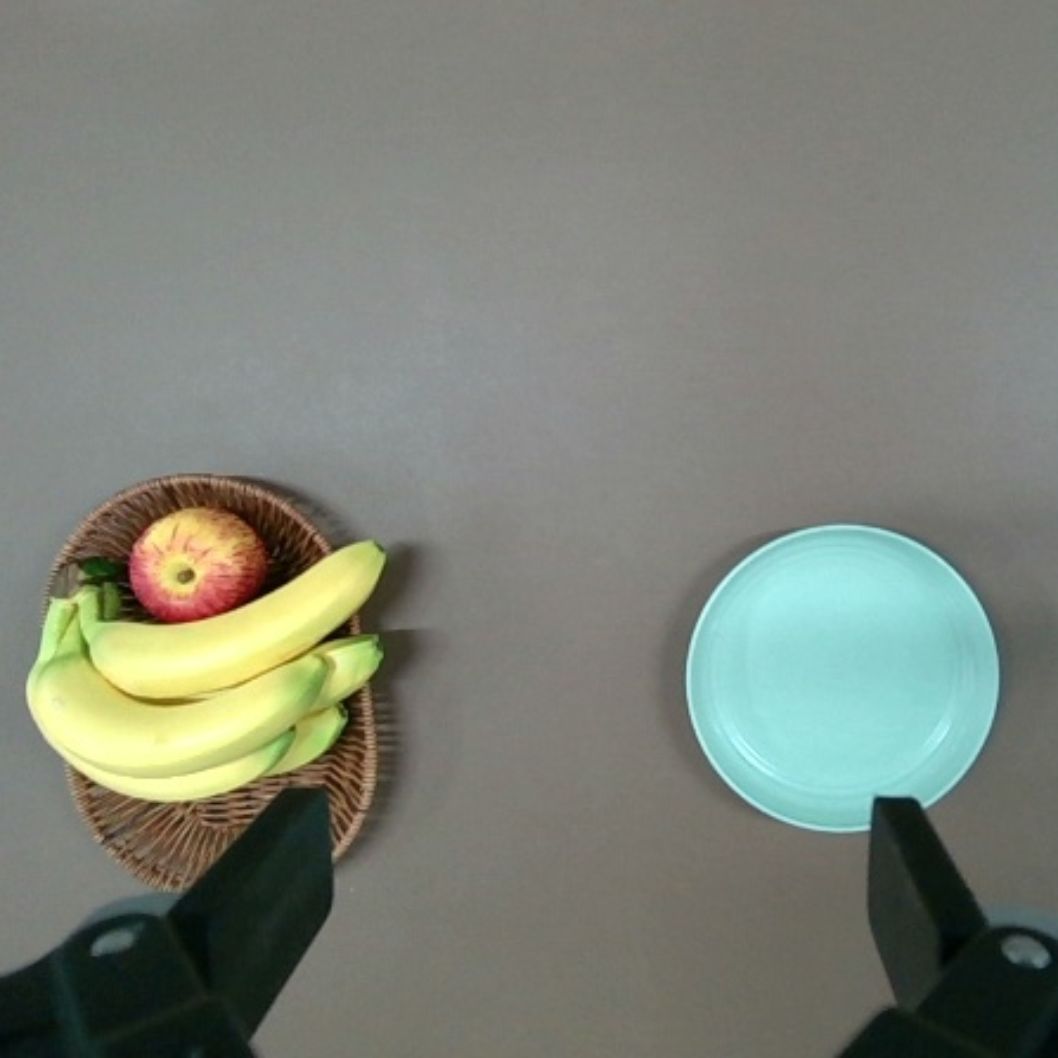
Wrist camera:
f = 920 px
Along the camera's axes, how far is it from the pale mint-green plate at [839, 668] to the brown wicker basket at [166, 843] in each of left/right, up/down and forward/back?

444 mm to the left; 116 mm down; 3 mm back

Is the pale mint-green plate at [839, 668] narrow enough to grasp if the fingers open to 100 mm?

No

